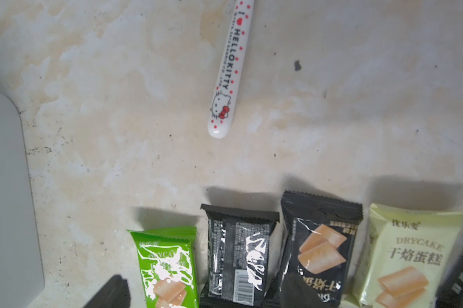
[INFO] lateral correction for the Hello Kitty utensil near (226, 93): 1.1 centimeters to the right
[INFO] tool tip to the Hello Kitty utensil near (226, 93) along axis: 8.0 centimeters
